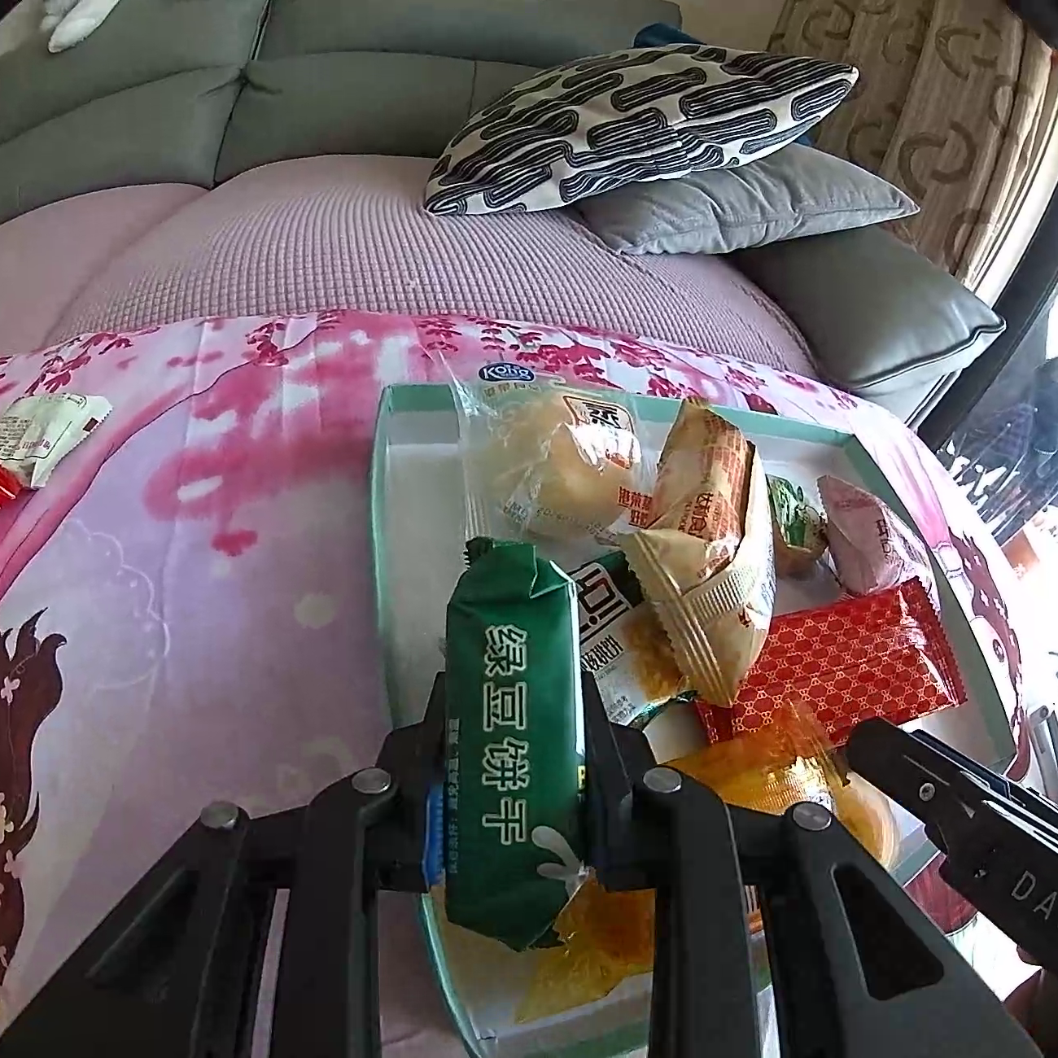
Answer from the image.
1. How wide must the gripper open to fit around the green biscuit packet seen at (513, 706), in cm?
I'd estimate 2.4 centimeters.
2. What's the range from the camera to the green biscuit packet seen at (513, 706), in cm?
Approximately 8.6 centimeters.
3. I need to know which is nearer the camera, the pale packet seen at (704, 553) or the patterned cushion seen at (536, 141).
The pale packet, it seems.
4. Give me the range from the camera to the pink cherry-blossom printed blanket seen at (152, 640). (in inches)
Approximately 5.3 inches.
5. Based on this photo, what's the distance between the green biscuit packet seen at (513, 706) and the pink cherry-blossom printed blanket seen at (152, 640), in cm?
Just about 13.0 centimeters.
